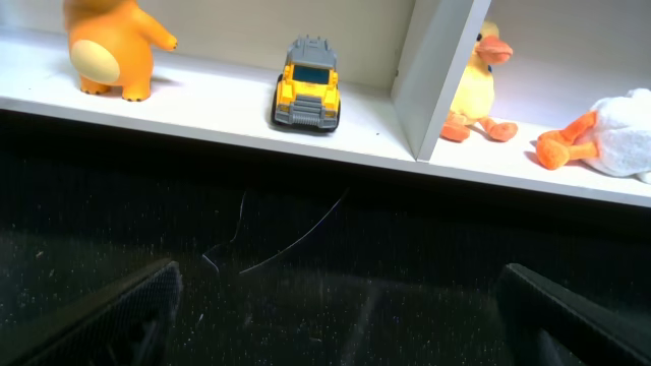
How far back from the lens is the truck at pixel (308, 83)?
Maybe 30.8 cm.
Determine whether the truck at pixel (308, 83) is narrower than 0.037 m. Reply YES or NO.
NO.
